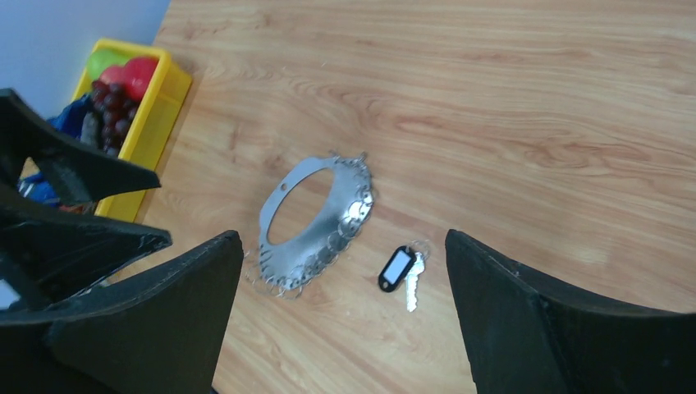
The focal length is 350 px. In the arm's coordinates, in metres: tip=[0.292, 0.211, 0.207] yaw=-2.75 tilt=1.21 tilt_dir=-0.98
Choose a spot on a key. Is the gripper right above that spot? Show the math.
Key: pixel (418, 266)
Going straight down, the gripper lands at: (443, 269)
Error right in the image ≈ -0.022 m
Error up in the image ≈ 0.004 m
Image right, in the arm's axes = (cos(yaw), sin(yaw)) = (cos(-2.75), sin(-2.75)) = (-0.924, -0.382)
Image up, in the arm's axes = (-sin(yaw), cos(yaw)) = (0.382, -0.924)
Move = error right × image right + error up × image up = -0.022 × (-0.924, -0.382) + 0.004 × (0.382, -0.924) = (0.022, 0.005) m
Target = tip + move = (0.292, 0.211) + (0.022, 0.005) = (0.314, 0.216) m
Length of the move = √(0.022² + 0.005²) = 0.023 m
Lined up (within 0.02 m)? 0.023 ≥ 0.02, so no
